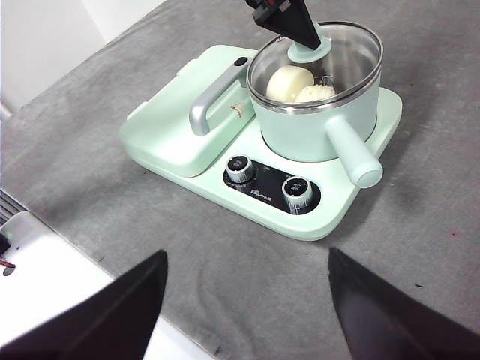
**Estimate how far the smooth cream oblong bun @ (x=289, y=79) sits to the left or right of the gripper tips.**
right 5.3cm

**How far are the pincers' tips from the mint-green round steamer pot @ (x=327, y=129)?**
~27.4cm

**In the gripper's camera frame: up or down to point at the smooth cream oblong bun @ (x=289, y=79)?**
up

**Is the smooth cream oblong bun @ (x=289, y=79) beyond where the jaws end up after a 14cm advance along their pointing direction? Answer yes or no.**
yes

